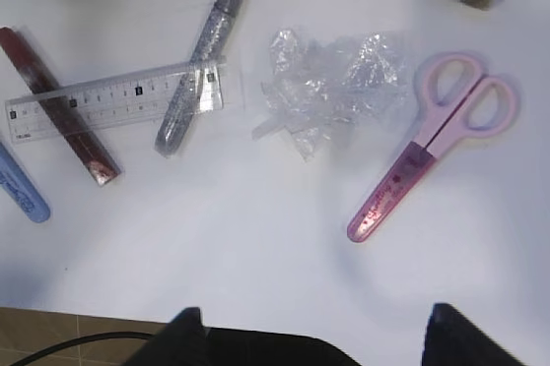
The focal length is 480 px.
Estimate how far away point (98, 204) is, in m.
0.344
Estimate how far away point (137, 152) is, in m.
0.331
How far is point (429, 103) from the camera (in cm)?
27.5
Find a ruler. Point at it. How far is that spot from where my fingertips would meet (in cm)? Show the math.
Where the fingertips would meet: at (312, 319), depth ≈ 12.1 cm
Ruler: at (134, 97), depth ≈ 31.1 cm
Forward = object depth − fingertip depth = 31.1 − 12.1 = 19.0 cm
Right of the fingertips ≈ -11.6 cm
Down from the fingertips ≈ -10.2 cm
Straight-line distance = √(forward² + right² + down²) = √(19.0² + (-11.6)² + (-10.2)²) = 24.5 cm
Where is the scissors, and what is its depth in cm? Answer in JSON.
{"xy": [446, 127], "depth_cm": 27.3}
